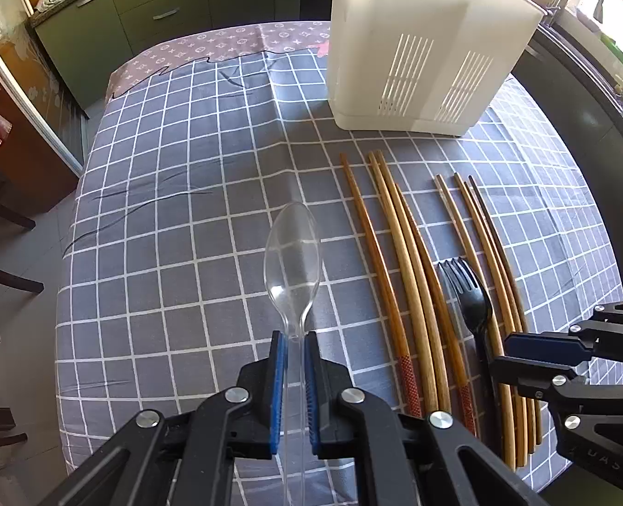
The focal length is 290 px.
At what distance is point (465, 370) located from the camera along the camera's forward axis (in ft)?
0.510

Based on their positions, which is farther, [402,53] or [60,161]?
[60,161]

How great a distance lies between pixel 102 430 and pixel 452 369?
23.4cm

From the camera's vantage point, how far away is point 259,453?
0.062 meters

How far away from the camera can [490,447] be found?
134 mm

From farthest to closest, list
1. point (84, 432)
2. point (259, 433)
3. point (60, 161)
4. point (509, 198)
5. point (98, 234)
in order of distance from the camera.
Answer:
point (60, 161) → point (509, 198) → point (98, 234) → point (84, 432) → point (259, 433)

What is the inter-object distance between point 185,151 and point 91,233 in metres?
0.099

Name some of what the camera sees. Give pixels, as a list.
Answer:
- clear plastic spoon [292,264]

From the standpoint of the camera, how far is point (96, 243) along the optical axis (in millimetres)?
168

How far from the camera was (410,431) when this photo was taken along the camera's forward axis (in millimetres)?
67

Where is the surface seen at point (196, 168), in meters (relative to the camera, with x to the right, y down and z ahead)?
(-0.085, -0.064, 0.195)

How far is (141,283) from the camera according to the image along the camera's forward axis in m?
0.160

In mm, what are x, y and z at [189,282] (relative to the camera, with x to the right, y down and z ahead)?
(-75, 17, 164)

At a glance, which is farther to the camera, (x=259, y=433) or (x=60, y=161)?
(x=60, y=161)

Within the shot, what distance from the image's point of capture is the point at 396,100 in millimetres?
186

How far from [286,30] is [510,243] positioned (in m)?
0.354

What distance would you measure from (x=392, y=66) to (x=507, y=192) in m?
0.153

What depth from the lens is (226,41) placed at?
27.5 centimetres
